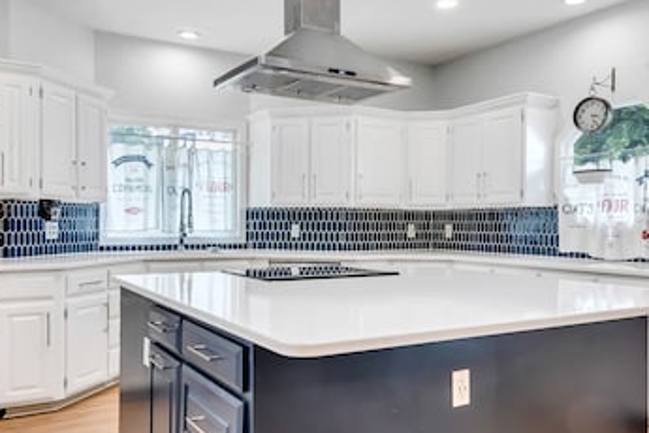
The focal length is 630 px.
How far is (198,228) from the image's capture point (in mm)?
5539

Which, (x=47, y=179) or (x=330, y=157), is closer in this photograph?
(x=47, y=179)

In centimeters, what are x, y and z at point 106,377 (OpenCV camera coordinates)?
(-153, 113, 434)

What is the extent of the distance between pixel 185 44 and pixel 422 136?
7.20 feet

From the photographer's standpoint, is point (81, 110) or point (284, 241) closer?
point (81, 110)

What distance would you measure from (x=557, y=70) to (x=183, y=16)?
2.89 m

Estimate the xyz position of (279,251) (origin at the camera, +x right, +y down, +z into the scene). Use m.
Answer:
(-0.41, 0.32, 5.71)

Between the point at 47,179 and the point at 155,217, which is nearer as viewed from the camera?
the point at 47,179

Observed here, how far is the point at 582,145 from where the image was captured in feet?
16.0

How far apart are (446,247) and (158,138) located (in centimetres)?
287

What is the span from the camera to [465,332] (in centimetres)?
167

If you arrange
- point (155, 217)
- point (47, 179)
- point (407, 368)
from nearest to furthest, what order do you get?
1. point (407, 368)
2. point (47, 179)
3. point (155, 217)

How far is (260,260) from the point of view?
17.2 ft

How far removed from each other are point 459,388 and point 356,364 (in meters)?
0.41

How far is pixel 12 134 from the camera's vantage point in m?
3.92

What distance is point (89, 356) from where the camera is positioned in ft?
13.6

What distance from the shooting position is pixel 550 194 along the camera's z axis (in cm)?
505

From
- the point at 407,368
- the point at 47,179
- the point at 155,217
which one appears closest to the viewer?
the point at 407,368

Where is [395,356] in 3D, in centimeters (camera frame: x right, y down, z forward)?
(21, 42, 188)

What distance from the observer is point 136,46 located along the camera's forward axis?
5.23 meters

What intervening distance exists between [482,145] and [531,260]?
46.4 inches

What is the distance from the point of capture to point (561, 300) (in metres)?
2.23

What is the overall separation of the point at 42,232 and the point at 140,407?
2337 mm
